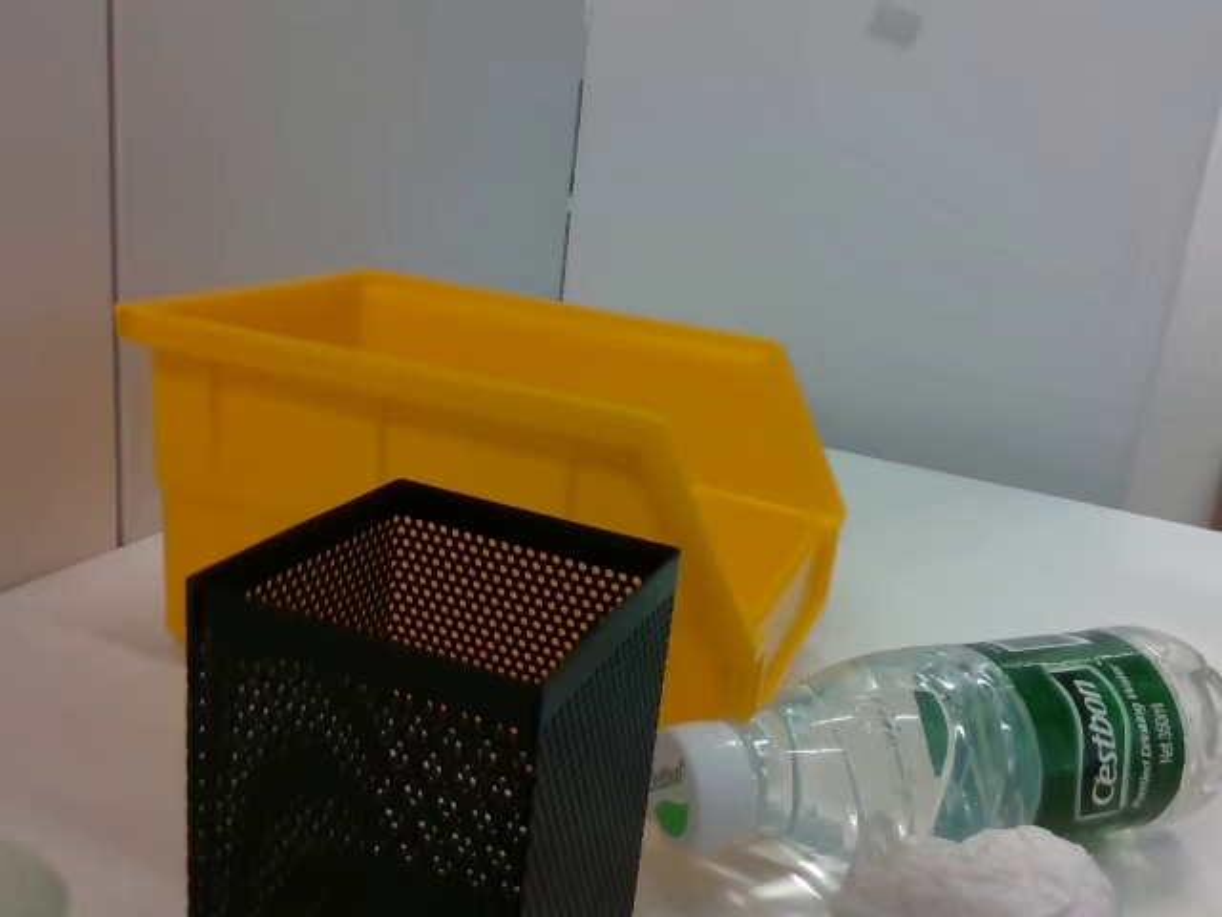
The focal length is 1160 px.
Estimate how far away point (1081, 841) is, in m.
0.340
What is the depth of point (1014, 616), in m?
0.524
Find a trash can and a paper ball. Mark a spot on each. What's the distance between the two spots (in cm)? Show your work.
Trash can: at (480, 461), depth ≈ 36.0 cm
Paper ball: at (984, 889), depth ≈ 27.9 cm
Difference across the image ≈ 16.4 cm
Depth difference = 36.0 - 27.9 = 8.1 cm
Straight-line distance = √(difference across the image² + depth difference²) = √(16.4² + 8.1²) = 18.3 cm
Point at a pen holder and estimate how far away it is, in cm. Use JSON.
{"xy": [422, 726], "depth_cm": 20.0}
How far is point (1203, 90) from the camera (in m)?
0.704
